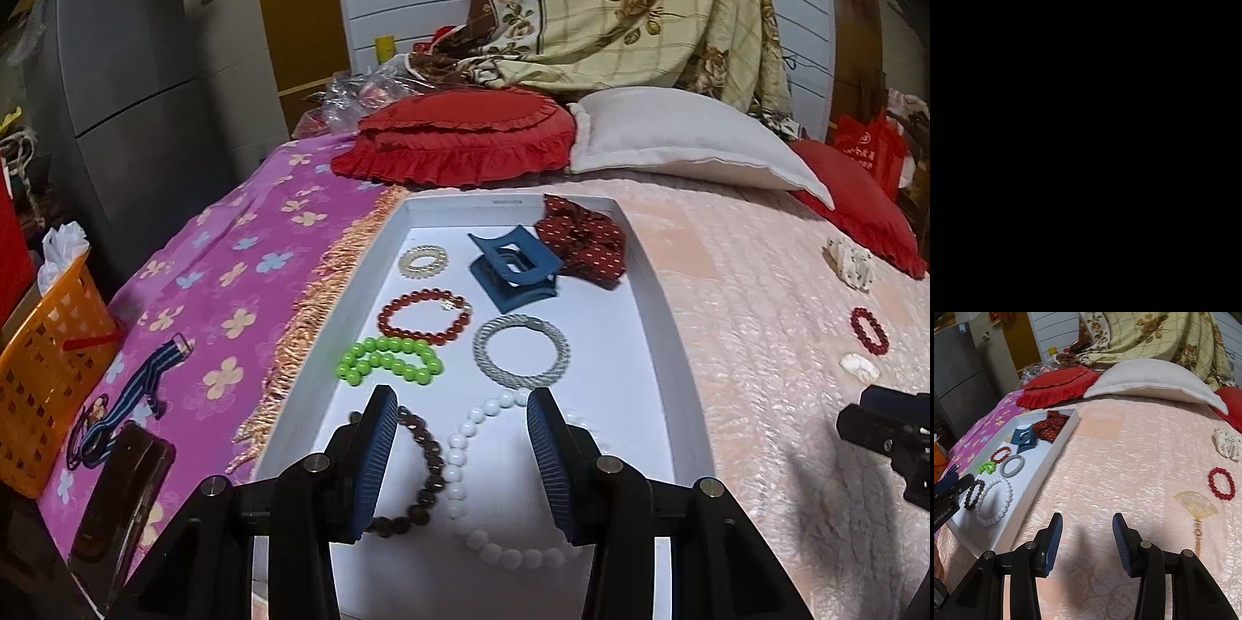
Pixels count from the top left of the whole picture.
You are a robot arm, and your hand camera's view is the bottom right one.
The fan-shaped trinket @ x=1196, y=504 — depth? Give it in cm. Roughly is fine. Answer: 16 cm
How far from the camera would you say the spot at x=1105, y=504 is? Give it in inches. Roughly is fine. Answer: 7 in
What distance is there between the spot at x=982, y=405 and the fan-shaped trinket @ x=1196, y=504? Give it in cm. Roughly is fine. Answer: 163 cm
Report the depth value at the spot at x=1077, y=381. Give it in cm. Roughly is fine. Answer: 42 cm
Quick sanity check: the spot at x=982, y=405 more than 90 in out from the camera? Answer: no
